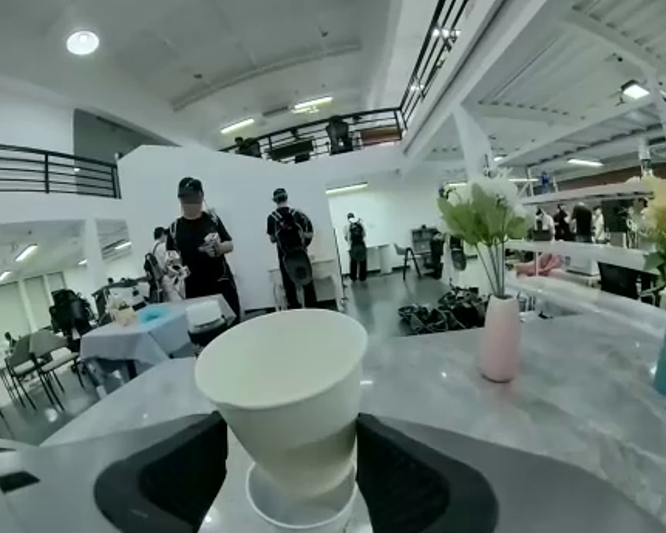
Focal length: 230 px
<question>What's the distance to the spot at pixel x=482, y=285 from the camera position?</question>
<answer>Approximately 2.656 m.</answer>
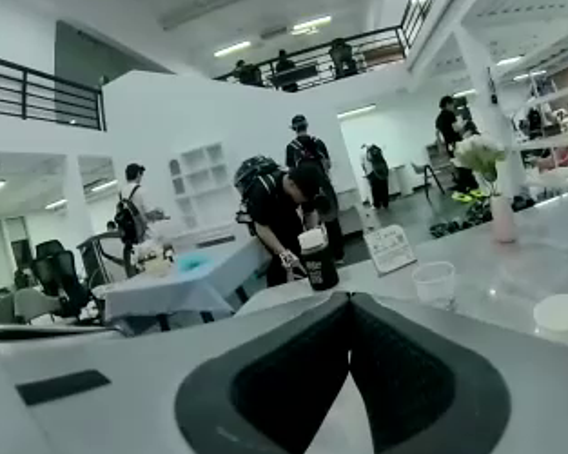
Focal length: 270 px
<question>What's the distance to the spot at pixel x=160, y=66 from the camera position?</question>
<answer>Approximately 5.507 m.</answer>
